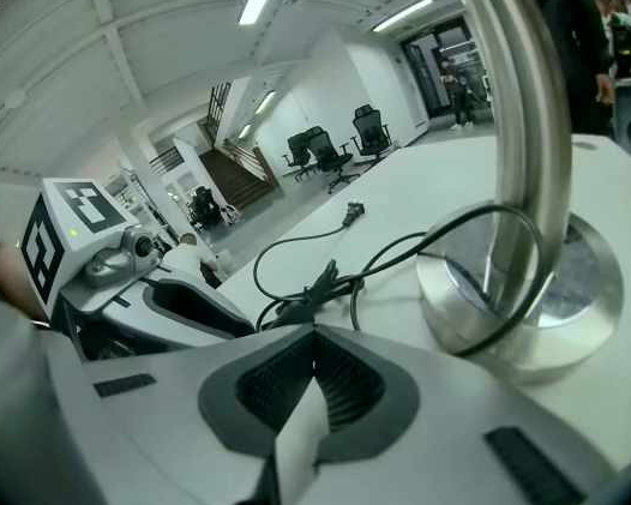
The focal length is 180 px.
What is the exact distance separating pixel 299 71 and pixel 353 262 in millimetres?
4580

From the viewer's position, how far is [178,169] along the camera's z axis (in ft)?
13.04

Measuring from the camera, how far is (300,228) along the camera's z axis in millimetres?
344

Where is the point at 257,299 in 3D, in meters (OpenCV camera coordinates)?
(-0.075, 0.061, 0.225)

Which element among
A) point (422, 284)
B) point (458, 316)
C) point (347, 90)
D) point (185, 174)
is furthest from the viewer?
point (185, 174)

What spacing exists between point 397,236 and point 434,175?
0.17m

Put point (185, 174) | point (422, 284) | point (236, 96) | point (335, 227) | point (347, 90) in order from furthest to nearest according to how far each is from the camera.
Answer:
1. point (185, 174)
2. point (236, 96)
3. point (347, 90)
4. point (335, 227)
5. point (422, 284)

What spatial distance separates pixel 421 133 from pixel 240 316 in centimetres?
504.6

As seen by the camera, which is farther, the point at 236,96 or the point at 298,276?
the point at 236,96

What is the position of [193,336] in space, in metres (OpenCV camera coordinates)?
(-0.078, 0.055, 0.099)

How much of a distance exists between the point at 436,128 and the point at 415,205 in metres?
5.14

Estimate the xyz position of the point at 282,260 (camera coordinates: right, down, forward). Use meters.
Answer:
(-0.051, 0.013, 0.275)

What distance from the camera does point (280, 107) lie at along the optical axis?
11.909 feet

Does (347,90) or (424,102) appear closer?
(347,90)

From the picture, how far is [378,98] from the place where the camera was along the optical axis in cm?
257.4

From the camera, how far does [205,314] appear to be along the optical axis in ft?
0.46

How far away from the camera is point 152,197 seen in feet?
6.80

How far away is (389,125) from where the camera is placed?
2.85m

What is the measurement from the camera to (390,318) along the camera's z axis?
0.13 m

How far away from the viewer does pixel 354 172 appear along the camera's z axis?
3155mm

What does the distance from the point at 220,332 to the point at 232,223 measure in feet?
13.49

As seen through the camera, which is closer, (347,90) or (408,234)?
(408,234)

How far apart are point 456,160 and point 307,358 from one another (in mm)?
402
